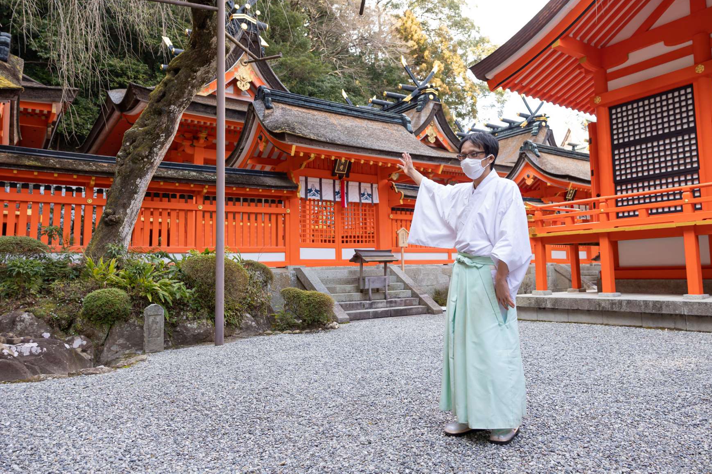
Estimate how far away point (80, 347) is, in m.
5.211
